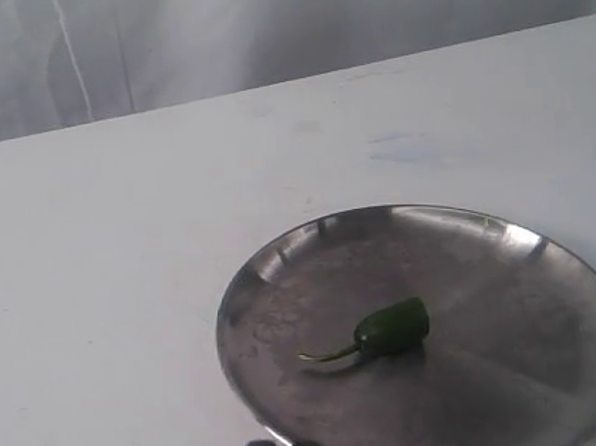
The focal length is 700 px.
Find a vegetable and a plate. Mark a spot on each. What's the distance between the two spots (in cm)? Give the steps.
Vegetable: pixel (397, 327), depth ≈ 43.7 cm
Plate: pixel (524, 365), depth ≈ 43.0 cm
Difference across the image ≈ 7.9 cm
Depth difference = 43.7 - 43.0 = 0.7 cm
Distance = √(difference across the image² + depth difference²) = √(7.9² + 0.7²) = 7.9 cm
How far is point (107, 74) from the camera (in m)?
0.784
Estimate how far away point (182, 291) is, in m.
0.513
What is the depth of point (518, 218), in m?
0.562
